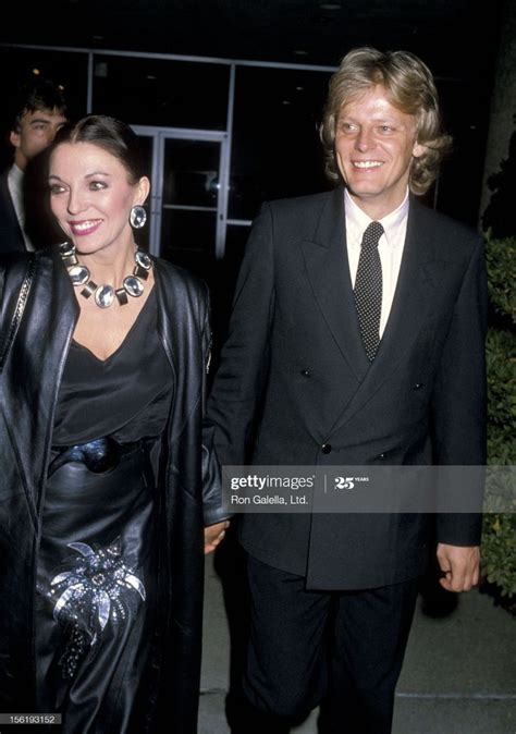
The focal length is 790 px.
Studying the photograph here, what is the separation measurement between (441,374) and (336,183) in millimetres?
710

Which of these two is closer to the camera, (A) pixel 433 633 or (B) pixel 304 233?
(B) pixel 304 233

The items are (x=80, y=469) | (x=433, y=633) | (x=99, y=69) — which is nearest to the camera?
(x=80, y=469)

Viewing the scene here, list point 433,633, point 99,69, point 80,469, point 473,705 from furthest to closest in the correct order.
1. point 99,69
2. point 433,633
3. point 473,705
4. point 80,469

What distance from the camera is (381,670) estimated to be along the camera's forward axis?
8.28ft

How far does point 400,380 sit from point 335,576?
0.63 m

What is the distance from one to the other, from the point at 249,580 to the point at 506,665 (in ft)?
5.48

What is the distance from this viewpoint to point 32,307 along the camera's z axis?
214 centimetres

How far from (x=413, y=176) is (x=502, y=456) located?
4.99ft

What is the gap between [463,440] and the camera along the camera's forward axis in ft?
7.98

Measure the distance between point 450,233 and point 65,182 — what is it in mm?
1141

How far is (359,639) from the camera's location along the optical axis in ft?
8.20

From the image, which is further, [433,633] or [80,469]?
[433,633]

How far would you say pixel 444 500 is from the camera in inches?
97.4

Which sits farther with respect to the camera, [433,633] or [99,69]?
[99,69]

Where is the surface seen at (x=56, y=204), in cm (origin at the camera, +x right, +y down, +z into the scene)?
(-57, -46, 223)

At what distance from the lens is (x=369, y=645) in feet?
8.18

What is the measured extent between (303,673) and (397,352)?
107 centimetres

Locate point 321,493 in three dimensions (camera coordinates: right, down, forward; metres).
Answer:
(0.19, 0.38, 2.35)

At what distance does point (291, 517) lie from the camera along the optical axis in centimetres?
244

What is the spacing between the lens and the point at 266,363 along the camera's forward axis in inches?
95.8

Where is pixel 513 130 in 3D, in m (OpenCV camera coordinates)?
(1.76, -1.63, 5.45)

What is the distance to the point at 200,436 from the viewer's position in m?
2.36
